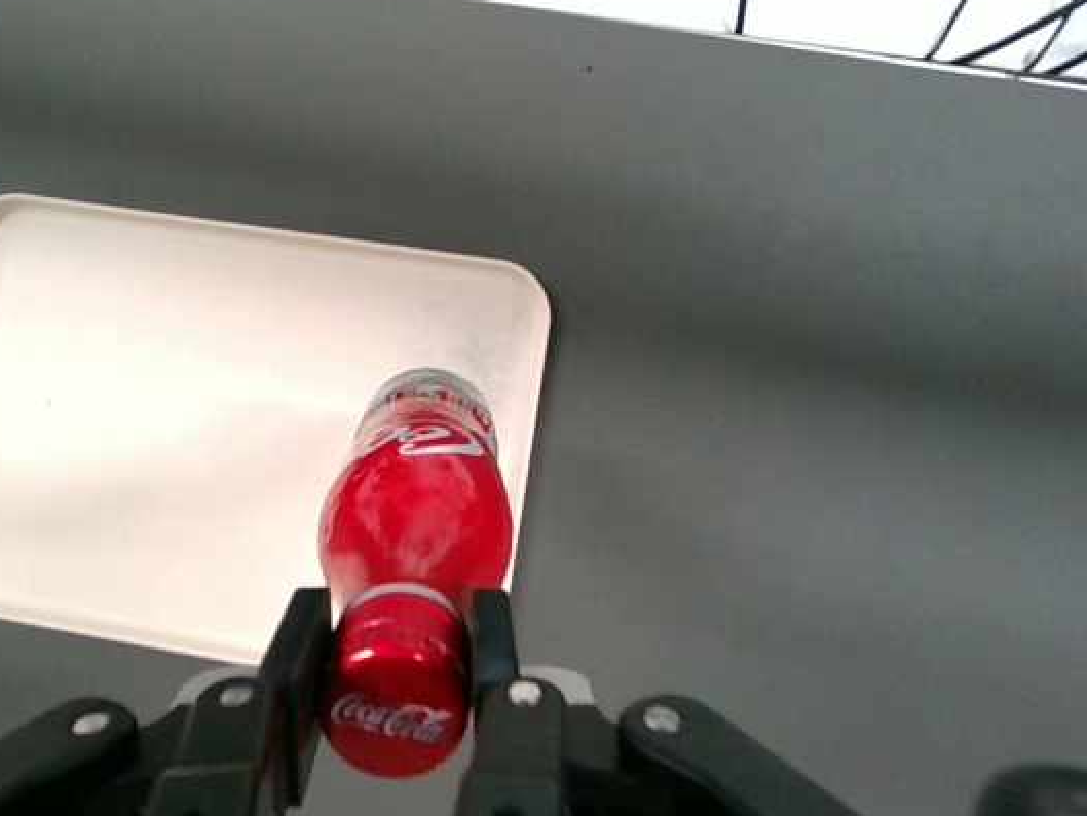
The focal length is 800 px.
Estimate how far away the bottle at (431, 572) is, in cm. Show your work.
Actual size ≈ 4.1 cm
Endpoints: (325, 572), (504, 572)
Size in the image = 504 - 325 = 179 px
Depth = focal length × actual size / size in the image = 800 × 4.1 / 179 = 18.3 cm
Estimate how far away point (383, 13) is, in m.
0.510
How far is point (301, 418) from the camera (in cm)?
49.8
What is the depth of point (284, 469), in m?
0.497
